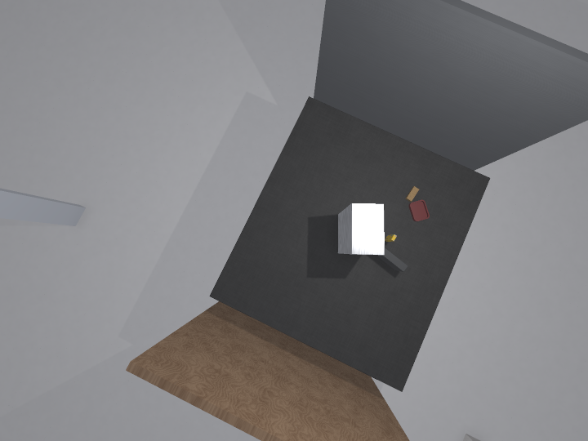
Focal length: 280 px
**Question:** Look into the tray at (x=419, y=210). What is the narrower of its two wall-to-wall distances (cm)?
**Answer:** 5.0 centimetres

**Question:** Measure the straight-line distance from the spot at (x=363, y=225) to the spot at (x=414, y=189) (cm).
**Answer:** 37.5 centimetres

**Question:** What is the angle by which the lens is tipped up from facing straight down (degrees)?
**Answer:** 6 deg

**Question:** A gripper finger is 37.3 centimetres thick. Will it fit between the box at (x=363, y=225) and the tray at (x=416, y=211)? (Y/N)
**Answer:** N

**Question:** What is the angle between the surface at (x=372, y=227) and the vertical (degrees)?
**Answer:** 90 deg

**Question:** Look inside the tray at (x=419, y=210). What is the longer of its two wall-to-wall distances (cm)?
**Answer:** 6.5 centimetres

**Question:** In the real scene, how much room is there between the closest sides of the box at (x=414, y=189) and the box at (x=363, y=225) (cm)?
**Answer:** 17.1 centimetres

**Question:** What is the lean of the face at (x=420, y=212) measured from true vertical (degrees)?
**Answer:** 90 deg

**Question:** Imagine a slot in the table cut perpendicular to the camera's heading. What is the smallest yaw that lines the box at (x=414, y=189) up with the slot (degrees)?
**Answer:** 56 deg

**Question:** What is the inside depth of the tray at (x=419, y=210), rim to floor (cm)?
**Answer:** 0.9 centimetres

